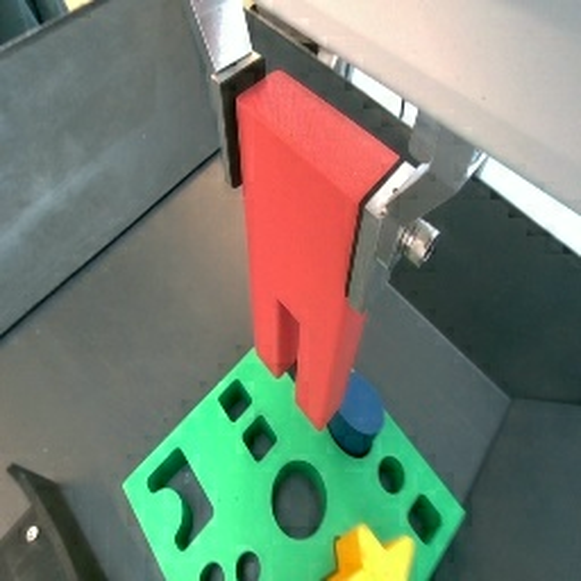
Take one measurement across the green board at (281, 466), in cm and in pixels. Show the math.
Physical span ~ 27.9 cm
Edges: (139, 466), (427, 466)
Apparent span = 427 - 139 = 288 px
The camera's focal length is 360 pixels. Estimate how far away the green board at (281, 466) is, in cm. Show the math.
Distance from the camera = focal length * physical span / apparent span = 360 * 27.9 / 288 = 34.9 cm
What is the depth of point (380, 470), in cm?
37.6
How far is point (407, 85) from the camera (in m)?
0.074
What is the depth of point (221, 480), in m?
0.335
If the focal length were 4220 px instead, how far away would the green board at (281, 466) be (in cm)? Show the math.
Distance from the camera = focal length * physical span / apparent span = 4220 * 27.9 / 288 = 408.8 cm
